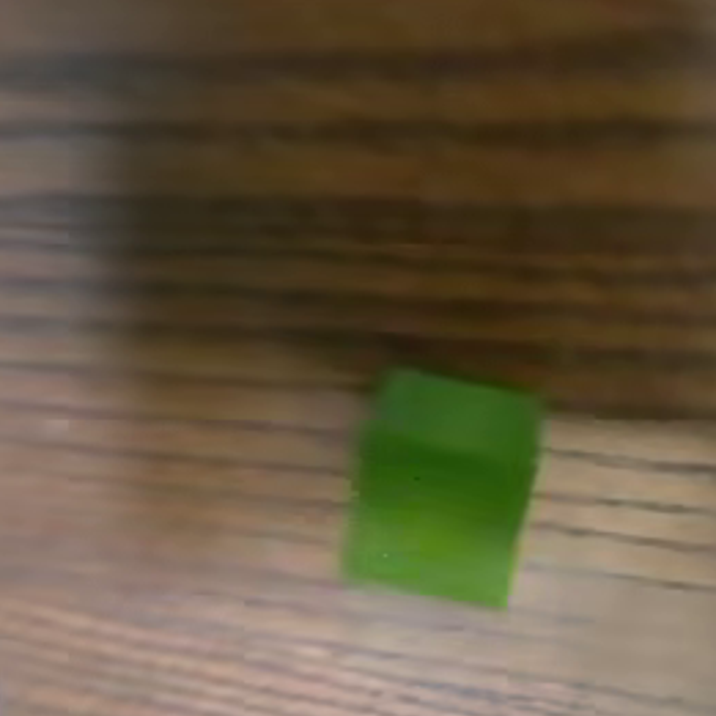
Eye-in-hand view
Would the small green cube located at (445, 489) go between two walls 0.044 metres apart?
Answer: yes
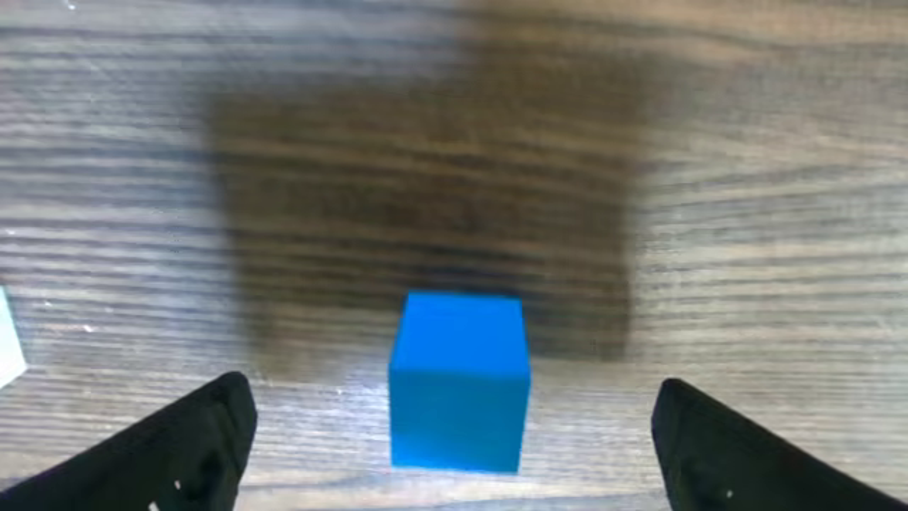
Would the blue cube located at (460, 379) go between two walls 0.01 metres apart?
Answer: no
